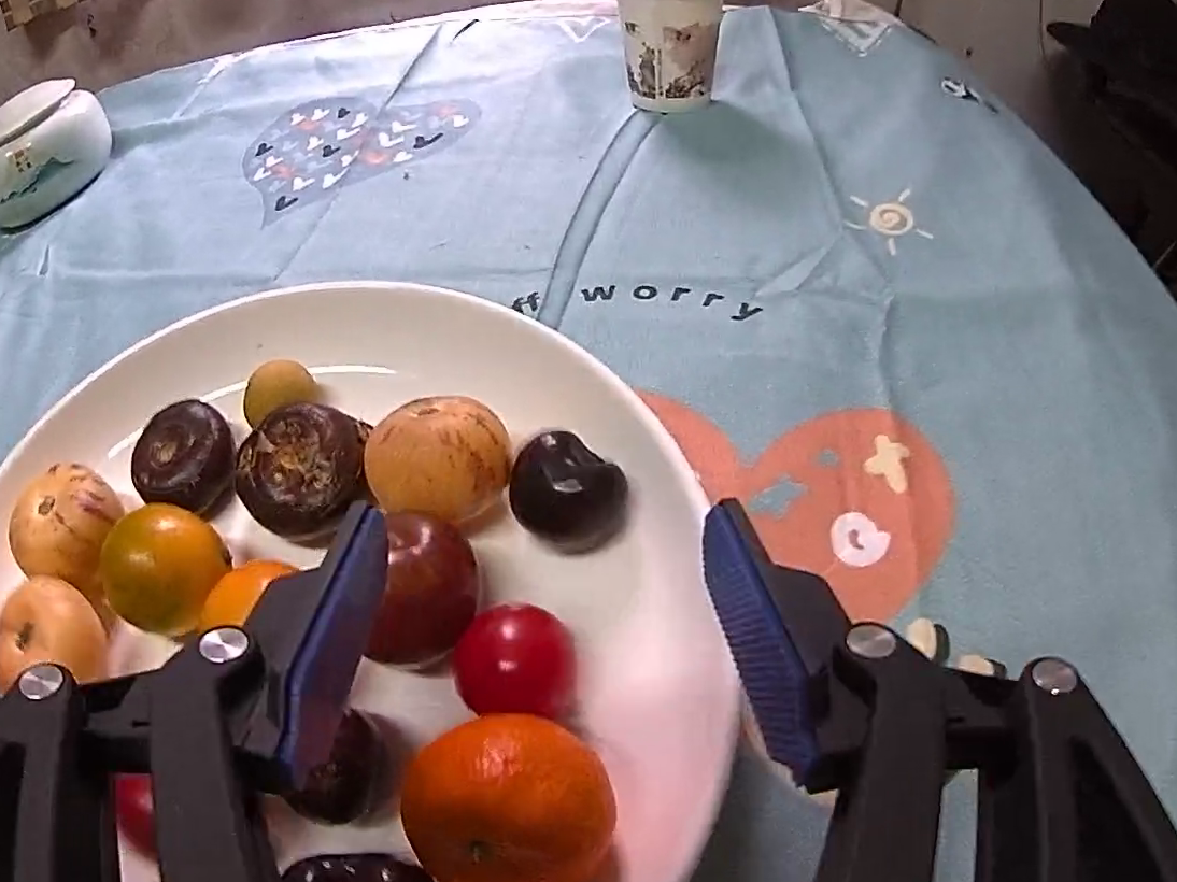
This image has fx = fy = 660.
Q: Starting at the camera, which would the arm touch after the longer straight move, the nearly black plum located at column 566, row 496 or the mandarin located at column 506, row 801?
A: The nearly black plum.
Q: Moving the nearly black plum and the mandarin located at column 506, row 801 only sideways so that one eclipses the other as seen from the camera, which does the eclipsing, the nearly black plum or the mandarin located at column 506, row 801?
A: The mandarin.
